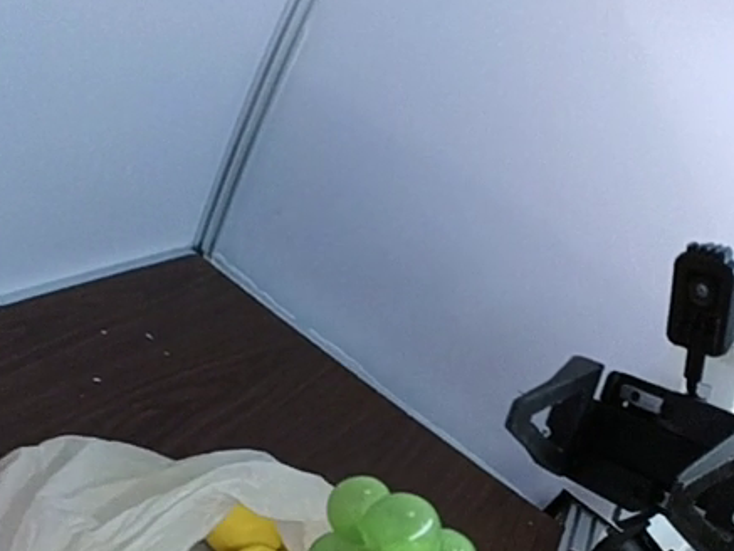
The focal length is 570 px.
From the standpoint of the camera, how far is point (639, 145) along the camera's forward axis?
0.629 m

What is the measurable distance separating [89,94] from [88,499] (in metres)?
0.477

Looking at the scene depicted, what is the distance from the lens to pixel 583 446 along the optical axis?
289 millimetres

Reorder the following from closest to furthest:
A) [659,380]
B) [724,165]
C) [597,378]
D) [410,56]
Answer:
1. [597,378]
2. [724,165]
3. [659,380]
4. [410,56]

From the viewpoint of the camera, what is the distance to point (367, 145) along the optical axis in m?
0.799

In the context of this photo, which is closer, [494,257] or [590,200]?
[590,200]

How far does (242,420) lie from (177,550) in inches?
13.11

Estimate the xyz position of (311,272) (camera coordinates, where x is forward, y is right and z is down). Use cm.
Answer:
(87.9, -8.6, -0.4)

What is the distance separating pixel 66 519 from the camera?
0.269m

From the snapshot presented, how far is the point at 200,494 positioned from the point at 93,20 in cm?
50.7

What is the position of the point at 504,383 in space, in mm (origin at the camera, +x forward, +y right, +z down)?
(764, 193, 150)

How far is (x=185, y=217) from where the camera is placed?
877 mm

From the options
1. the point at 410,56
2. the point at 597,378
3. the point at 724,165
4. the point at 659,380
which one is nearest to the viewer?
the point at 597,378

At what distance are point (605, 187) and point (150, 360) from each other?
1.944 ft

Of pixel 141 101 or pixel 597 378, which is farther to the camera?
pixel 141 101

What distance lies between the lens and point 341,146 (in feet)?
2.683

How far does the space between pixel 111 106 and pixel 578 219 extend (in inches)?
23.45

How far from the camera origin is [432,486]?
2.157 ft

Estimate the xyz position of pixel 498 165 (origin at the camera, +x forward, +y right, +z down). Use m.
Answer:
(0.718, 0.170, -0.145)

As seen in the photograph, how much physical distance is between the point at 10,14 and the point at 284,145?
1.564 ft

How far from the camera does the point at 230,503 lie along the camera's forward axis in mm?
330

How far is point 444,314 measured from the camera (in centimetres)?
79.0

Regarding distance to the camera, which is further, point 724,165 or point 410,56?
point 410,56
